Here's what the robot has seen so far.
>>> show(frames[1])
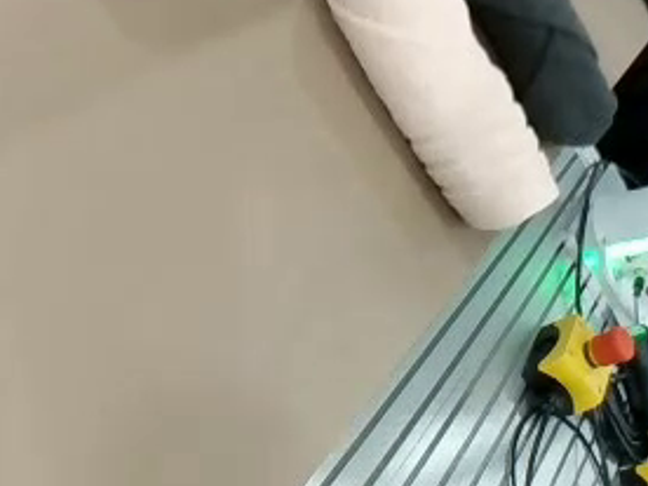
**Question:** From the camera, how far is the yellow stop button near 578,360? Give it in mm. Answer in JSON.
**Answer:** {"estimate_mm": 832}

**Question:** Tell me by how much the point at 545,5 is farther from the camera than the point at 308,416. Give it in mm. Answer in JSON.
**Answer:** {"estimate_mm": 225}

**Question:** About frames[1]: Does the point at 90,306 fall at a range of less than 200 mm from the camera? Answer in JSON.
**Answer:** {"estimate": false}

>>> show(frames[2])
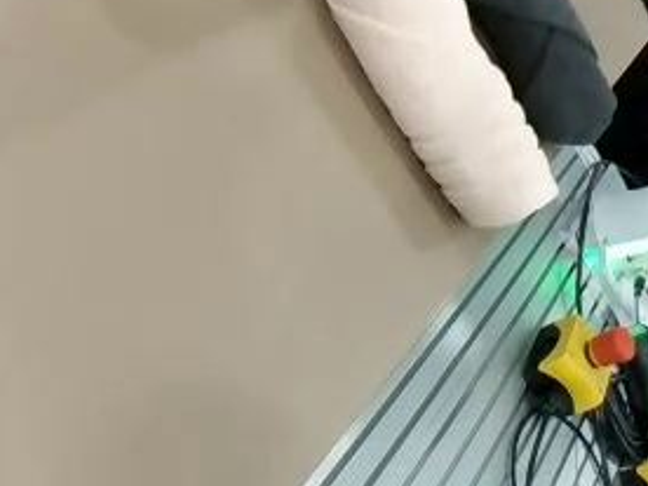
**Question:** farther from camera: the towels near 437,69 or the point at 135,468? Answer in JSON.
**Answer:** {"estimate": "towels near 437,69"}

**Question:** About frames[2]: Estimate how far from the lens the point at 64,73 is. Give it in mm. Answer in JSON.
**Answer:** {"estimate_mm": 394}

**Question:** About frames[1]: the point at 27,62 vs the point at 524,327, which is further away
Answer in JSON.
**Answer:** {"estimate": "point at 524,327"}

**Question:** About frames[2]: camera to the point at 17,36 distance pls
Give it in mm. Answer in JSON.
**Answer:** {"estimate_mm": 380}

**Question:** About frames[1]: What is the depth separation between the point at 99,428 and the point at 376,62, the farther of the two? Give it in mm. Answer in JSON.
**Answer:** {"estimate_mm": 196}

